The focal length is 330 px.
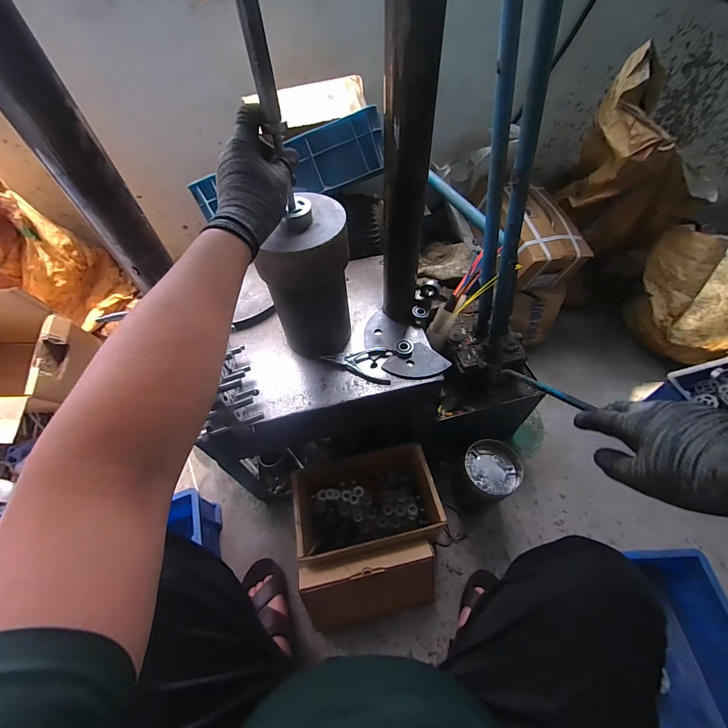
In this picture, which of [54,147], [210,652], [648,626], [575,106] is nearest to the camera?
[54,147]

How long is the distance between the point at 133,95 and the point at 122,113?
0.172ft

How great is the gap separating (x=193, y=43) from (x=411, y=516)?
4.138 ft

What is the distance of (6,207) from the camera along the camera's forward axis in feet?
2.50

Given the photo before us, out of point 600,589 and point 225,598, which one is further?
point 225,598

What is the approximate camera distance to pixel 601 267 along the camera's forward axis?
118.9 cm

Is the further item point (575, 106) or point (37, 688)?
point (575, 106)

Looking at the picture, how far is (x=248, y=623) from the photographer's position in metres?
0.48

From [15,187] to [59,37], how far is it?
0.41 m

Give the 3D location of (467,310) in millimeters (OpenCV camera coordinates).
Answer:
(264, -135, 847)

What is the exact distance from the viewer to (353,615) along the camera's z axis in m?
0.78

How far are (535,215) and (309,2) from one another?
780 mm

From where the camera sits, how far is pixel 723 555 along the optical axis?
0.86 metres

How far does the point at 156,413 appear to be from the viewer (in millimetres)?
236

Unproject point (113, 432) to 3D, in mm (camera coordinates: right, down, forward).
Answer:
(-162, 44, 215)

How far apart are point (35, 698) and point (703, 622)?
1.07m

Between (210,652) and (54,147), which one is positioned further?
(210,652)

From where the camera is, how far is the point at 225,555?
85.9 cm

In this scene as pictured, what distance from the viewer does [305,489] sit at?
0.90 meters

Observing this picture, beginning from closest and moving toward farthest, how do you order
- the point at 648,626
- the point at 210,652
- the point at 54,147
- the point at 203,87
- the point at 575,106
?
1. the point at 54,147
2. the point at 648,626
3. the point at 210,652
4. the point at 203,87
5. the point at 575,106

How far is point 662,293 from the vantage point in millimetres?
1015

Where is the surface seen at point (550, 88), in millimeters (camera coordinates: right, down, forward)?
(567, -833, 1012)

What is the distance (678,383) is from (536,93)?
0.98m
